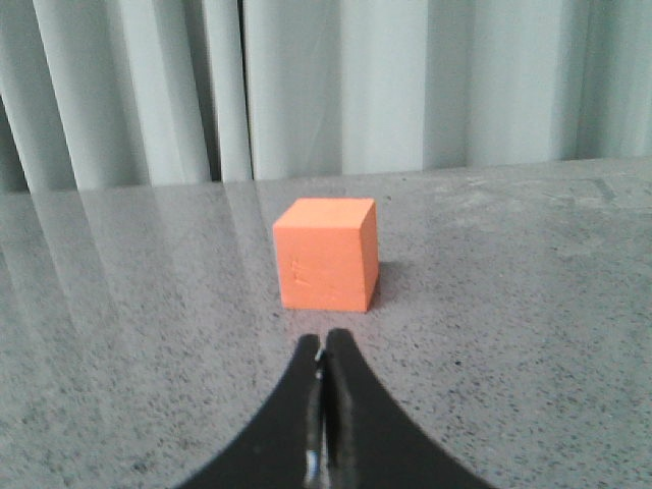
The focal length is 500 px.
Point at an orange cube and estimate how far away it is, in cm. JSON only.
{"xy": [324, 236], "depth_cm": 32.4}
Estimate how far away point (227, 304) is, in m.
0.365
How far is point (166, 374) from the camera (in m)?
0.292
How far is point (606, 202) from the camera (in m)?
0.486
